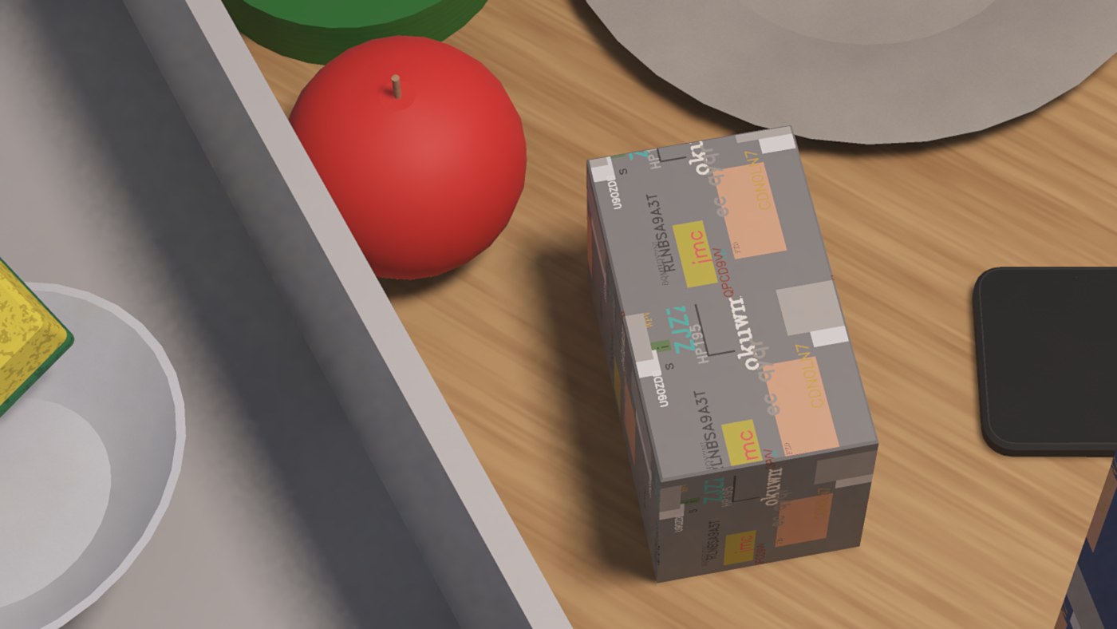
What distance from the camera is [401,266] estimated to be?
3.043ft

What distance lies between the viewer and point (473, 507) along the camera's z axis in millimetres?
791

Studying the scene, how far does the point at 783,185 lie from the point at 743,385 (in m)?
0.07

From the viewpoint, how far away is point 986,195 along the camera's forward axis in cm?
97.8

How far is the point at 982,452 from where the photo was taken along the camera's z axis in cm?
93.1

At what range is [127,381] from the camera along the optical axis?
2.966ft

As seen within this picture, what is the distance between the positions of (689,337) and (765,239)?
4.2cm

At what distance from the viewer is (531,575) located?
78.1cm

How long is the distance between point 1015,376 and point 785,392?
113 millimetres

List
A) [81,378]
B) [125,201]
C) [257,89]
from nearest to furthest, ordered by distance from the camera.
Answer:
[257,89]
[81,378]
[125,201]

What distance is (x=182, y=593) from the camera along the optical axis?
0.91 metres

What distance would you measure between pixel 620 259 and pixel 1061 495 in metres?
0.17

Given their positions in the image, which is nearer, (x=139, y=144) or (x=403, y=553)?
(x=403, y=553)

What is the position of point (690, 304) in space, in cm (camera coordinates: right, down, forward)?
(4.0, -0.3, 87.3)

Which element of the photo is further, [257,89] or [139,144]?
[139,144]

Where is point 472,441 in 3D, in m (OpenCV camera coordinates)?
(-0.028, 0.042, 0.935)

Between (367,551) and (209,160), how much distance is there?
15.9 centimetres

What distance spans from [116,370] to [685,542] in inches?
7.45

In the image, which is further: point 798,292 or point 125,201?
point 125,201

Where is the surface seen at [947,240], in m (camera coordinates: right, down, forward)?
(0.132, -0.025, 0.970)

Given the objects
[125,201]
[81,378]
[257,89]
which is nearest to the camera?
[257,89]

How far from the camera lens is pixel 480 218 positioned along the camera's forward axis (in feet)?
3.03

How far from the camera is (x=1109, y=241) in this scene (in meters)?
0.97
